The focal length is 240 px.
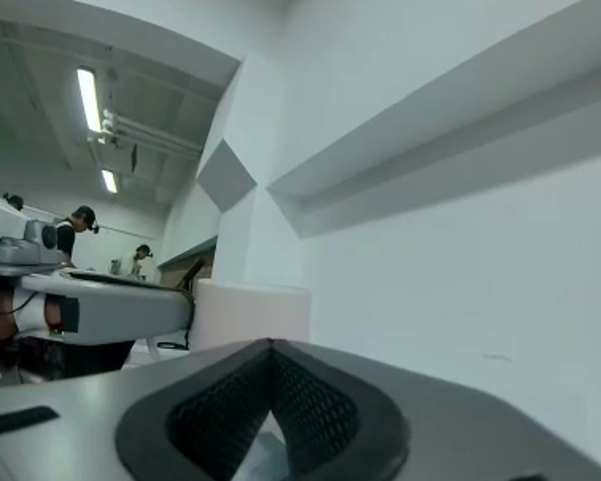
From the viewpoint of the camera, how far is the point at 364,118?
46.4cm

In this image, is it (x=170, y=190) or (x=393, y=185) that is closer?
(x=393, y=185)

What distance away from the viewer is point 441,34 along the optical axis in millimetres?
323

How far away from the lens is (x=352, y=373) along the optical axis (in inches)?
3.11

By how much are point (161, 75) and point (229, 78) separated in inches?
70.38

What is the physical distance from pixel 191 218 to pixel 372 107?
2.27 m

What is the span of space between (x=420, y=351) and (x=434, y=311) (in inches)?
3.31

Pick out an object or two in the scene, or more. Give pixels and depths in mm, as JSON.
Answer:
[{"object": "cup", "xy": [247, 314], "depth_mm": 138}]

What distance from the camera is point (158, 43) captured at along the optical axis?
2.622 ft

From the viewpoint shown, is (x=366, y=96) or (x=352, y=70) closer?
(x=366, y=96)

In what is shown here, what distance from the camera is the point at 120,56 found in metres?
1.71

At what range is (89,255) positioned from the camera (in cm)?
395.4

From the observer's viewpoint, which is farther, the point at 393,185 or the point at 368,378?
the point at 393,185

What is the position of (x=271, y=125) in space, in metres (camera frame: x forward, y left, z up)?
(0.871, 0.111, 0.451)

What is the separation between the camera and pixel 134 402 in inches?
1.97

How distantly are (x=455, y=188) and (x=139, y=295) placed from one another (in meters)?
0.54

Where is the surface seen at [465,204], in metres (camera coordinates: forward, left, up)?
(0.422, -0.322, 0.065)

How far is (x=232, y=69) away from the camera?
3.258ft
